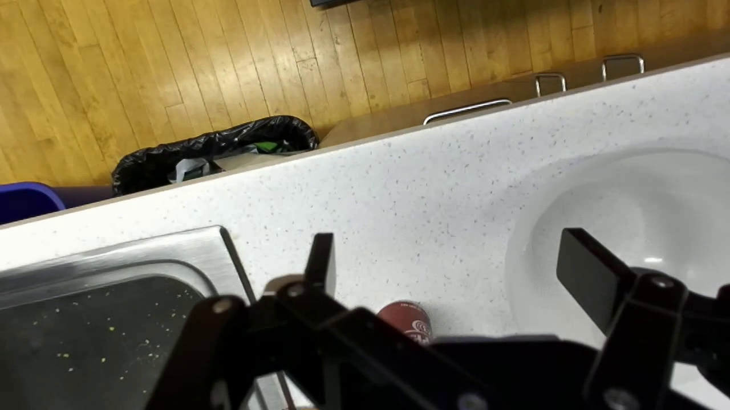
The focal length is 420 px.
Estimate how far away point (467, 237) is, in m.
0.39
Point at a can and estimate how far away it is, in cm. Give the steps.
Position in the image: (406, 320)
Opposite edges: (388, 303), (432, 333)
Size in the image = sqrt((432 - 388)^2 + (333 - 303)^2) = 53 px
Real size ≈ 4.9 cm
Distance = focal length * real size / size in the image = 420 * 4.9 / 53 = 38.8 cm
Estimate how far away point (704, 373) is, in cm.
11.6
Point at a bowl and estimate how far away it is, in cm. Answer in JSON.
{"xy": [604, 188], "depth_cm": 37.3}
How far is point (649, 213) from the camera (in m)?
0.38
